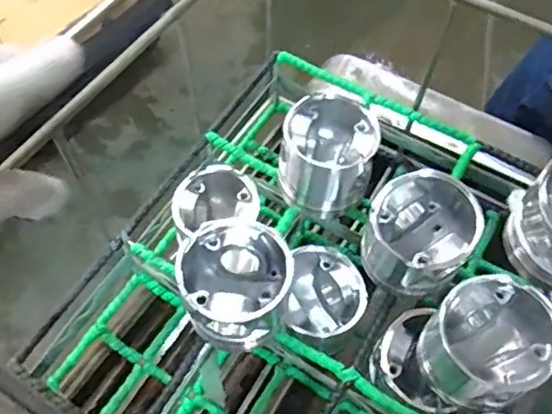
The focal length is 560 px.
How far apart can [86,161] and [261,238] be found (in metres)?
1.195

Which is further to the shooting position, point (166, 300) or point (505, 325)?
point (166, 300)

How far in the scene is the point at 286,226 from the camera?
599mm

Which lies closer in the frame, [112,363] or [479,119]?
[112,363]

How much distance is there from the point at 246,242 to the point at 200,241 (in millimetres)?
39

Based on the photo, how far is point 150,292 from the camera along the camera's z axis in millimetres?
642

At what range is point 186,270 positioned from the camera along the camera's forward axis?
498 mm

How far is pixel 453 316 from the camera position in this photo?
1.517 ft

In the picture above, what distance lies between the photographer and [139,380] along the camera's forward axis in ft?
1.939

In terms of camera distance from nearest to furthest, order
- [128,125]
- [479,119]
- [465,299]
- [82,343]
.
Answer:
[465,299], [82,343], [479,119], [128,125]

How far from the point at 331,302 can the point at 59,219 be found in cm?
113.6

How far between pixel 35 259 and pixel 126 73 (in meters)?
0.606

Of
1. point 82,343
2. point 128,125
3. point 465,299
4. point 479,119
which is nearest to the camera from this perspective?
point 465,299

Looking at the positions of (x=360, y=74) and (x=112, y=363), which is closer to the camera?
(x=112, y=363)

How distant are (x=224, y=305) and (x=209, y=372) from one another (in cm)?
16.2

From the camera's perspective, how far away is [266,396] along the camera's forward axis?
1.909 ft

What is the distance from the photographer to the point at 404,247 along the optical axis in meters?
0.539

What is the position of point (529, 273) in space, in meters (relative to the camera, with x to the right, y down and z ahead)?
(0.224, 0.059, 0.500)

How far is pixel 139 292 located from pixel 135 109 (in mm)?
1124

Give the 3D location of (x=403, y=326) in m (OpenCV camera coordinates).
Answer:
(0.123, 0.114, 0.539)

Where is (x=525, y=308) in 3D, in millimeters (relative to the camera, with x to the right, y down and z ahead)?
(215, 87, 489)

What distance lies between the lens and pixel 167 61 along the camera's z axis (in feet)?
5.482

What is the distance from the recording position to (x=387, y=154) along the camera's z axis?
0.733 meters
